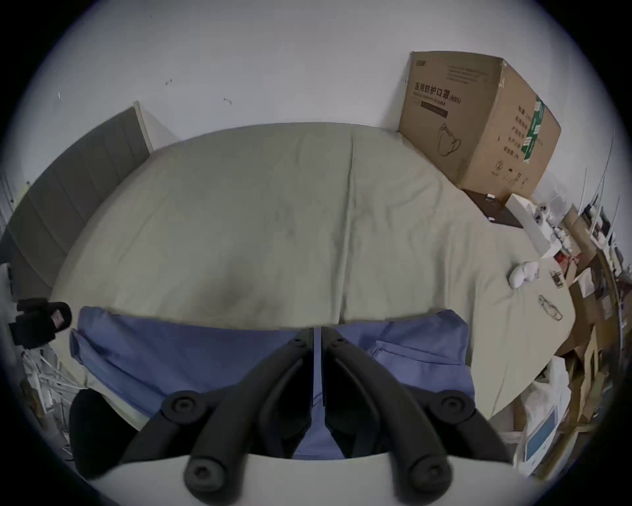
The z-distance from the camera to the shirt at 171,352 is 6.9 in.
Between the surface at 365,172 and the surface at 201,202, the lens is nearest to the surface at 201,202.
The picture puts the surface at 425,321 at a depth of 8.5 in.
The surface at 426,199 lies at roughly 16.2 in from the camera.
